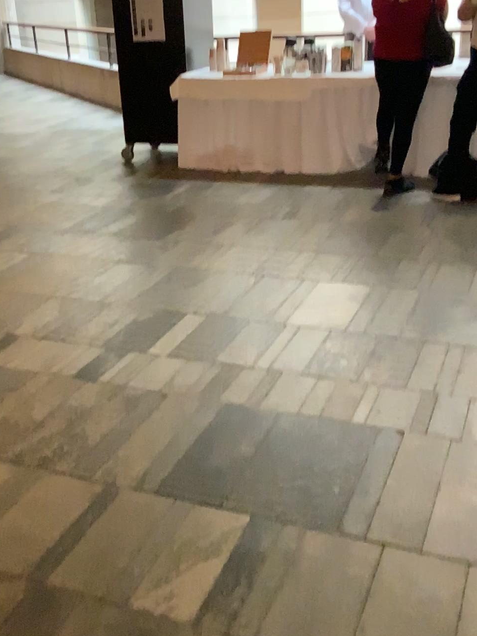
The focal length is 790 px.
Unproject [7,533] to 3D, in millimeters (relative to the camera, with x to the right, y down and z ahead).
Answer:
(-679, 632, 2291)

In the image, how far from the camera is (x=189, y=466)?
258cm

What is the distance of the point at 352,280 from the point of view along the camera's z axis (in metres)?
4.12

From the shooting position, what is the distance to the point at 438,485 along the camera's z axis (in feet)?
8.01

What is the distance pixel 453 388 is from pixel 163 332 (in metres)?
1.31

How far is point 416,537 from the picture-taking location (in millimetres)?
2226

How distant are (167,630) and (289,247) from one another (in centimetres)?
304

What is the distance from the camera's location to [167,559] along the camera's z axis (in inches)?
85.3

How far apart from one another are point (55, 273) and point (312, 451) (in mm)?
2269

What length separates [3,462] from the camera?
2638 millimetres

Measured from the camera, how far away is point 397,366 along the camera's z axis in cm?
320

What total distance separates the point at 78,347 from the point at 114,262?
1161mm

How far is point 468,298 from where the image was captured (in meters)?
3.82

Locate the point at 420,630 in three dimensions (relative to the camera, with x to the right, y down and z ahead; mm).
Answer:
(435, 749, 1906)

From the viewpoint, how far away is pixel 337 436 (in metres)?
2.72

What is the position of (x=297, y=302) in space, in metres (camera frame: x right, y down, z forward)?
(0.29, -0.07, 3.87)
